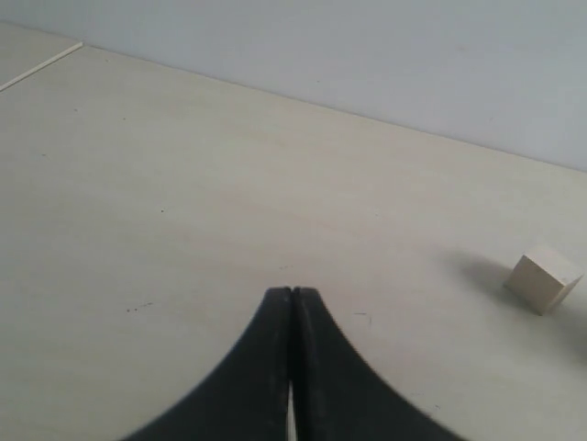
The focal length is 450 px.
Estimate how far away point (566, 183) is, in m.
0.622
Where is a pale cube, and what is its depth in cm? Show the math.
Location: (546, 278)
Opposite edges: (523, 300), (561, 255)
Apparent size = √((561 − 523)² + (300 − 255)²) = 59 px
Real size ≈ 5.3 cm
Depth = focal length × real size ÷ apparent size = 450 × 5.3 ÷ 59 = 40.4 cm
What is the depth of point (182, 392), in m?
0.283
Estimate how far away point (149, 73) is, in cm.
65.3
